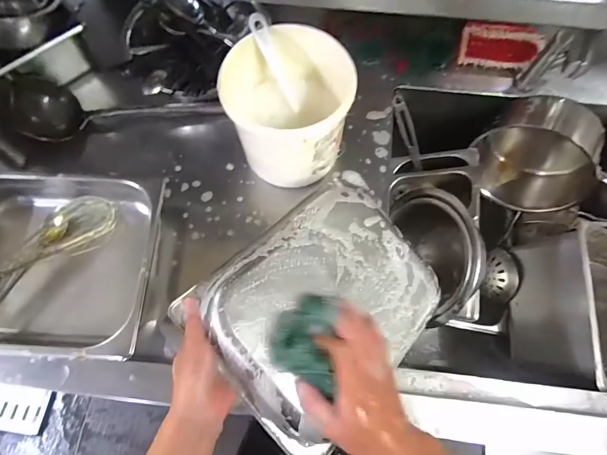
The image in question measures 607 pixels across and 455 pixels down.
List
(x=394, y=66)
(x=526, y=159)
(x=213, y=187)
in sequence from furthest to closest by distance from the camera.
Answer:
(x=526, y=159)
(x=394, y=66)
(x=213, y=187)

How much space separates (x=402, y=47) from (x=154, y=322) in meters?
0.661

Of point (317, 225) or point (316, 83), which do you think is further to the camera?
point (316, 83)

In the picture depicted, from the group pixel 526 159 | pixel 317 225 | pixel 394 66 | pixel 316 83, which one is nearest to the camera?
pixel 317 225

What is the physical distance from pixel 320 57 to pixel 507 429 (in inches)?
53.43

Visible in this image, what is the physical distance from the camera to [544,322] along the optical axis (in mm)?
665

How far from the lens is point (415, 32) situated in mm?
691

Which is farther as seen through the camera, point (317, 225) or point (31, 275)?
point (31, 275)

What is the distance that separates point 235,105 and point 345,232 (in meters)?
0.228

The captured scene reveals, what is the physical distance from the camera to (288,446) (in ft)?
1.423

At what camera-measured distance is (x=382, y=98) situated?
68.5 centimetres

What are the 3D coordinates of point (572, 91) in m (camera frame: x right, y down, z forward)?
(0.507, -0.256, 0.690)

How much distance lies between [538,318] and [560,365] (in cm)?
8.2

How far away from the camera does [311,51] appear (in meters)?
0.525

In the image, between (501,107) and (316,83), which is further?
(501,107)

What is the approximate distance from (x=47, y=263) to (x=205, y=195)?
0.896 feet

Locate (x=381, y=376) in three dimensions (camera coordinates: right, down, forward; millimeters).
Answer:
(82, 157, 385)

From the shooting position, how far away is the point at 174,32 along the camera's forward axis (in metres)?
0.711

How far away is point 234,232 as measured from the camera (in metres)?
0.597

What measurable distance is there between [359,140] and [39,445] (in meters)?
1.442

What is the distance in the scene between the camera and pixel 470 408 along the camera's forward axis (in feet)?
4.245

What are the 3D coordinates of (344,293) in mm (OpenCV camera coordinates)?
(52, 83, 460)

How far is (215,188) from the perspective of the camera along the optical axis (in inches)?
24.71
